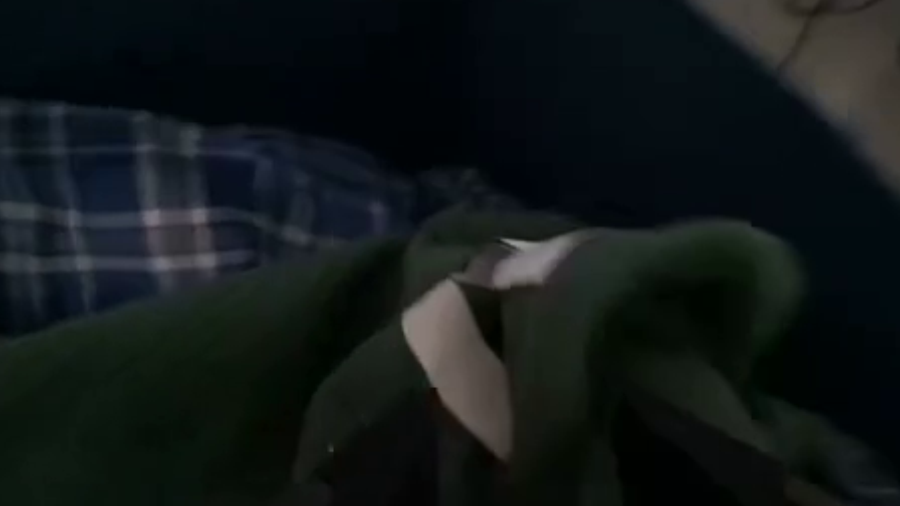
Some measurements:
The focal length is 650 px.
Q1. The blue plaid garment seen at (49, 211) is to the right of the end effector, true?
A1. No.

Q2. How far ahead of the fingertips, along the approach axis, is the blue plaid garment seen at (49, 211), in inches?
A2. 4.8 inches.

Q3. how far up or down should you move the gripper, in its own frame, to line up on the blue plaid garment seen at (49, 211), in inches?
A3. Up: 0.3 inches.

